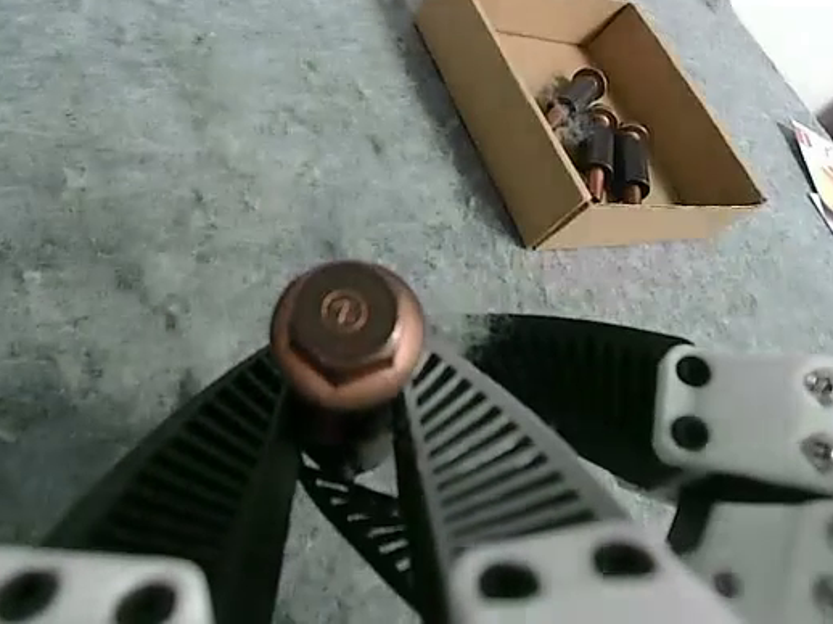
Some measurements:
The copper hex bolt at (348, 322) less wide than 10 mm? No.
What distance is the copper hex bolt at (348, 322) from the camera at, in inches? Its depth is about 4.2 in.
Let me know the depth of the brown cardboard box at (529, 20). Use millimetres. Roughly 398 mm.
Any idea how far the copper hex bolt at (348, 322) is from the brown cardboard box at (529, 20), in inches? Just about 13.1 in.
